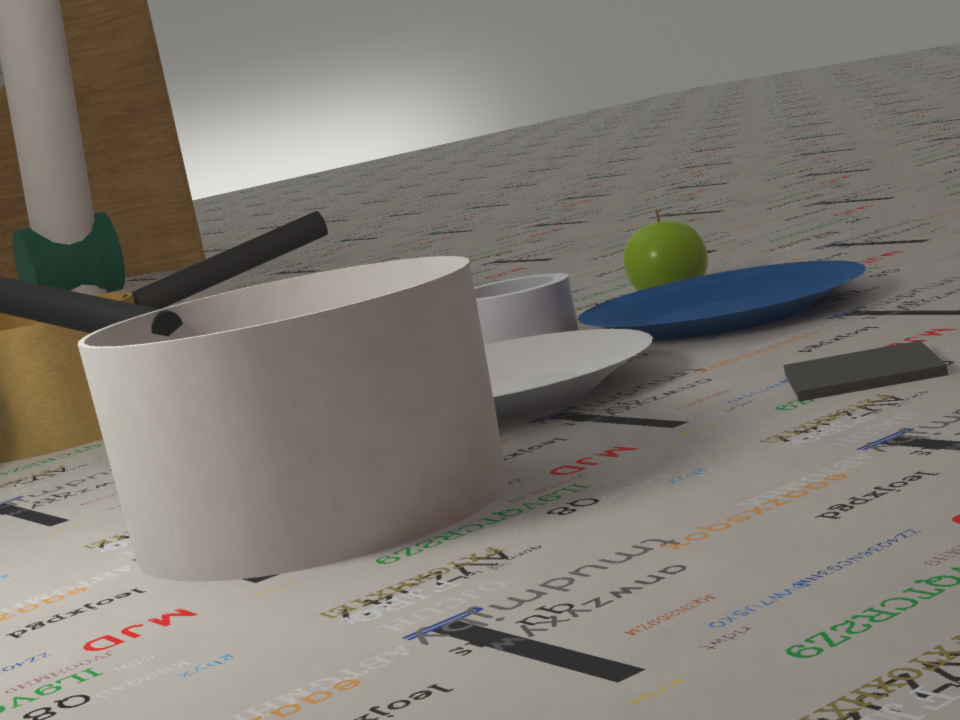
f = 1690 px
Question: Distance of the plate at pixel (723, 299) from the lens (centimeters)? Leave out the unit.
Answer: 129.0

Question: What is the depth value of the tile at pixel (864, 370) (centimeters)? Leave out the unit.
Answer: 93.1

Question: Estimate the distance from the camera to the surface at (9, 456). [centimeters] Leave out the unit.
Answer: 123.5

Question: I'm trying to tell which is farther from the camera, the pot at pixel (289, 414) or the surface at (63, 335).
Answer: surface at (63, 335)

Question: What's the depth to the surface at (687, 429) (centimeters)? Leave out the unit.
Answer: 90.2

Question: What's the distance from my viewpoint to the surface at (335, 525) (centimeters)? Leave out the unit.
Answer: 77.4

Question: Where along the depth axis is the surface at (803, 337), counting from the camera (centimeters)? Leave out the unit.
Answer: 109.5

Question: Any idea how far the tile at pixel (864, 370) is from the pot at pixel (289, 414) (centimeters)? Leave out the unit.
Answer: 34.3

